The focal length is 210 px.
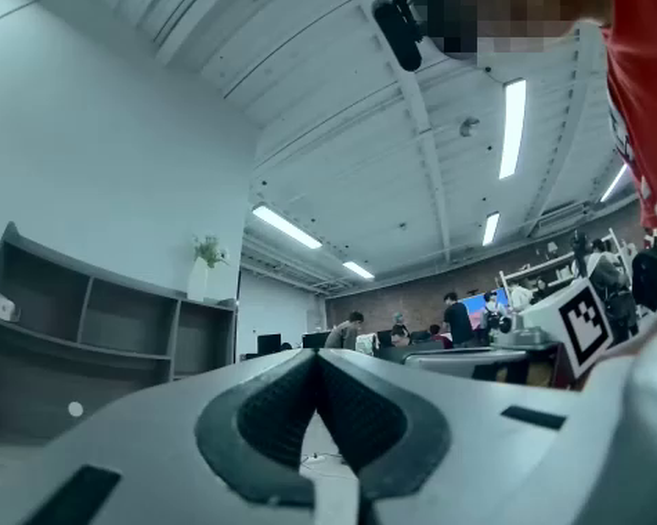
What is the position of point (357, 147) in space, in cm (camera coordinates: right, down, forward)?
(32.2, -120.5, 198.7)

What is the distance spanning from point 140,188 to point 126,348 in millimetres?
677

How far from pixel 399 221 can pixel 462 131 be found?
200.0 centimetres

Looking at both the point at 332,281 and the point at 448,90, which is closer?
the point at 448,90

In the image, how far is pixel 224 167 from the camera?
1173 millimetres

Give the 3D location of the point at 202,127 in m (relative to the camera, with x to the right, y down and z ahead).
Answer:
(-0.818, -0.882, 1.056)

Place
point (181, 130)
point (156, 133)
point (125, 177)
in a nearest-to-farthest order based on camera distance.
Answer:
point (125, 177)
point (156, 133)
point (181, 130)

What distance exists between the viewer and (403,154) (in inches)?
82.79

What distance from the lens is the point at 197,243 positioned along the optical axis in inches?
33.11

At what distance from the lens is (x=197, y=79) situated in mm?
1050

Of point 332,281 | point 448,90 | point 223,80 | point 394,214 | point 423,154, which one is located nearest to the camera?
point 223,80

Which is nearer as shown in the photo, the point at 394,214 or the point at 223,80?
the point at 223,80

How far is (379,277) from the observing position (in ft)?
17.053

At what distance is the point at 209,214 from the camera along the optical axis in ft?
3.294

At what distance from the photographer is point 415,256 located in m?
4.776

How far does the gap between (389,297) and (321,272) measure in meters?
1.858

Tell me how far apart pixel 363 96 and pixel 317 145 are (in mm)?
662

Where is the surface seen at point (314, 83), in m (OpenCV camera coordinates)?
(-0.086, -1.451, 1.340)

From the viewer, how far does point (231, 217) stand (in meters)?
1.144

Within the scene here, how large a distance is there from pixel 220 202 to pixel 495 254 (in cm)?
566.5

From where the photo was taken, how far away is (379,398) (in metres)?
0.069

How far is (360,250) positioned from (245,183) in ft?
10.557

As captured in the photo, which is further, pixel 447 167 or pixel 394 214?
pixel 394 214
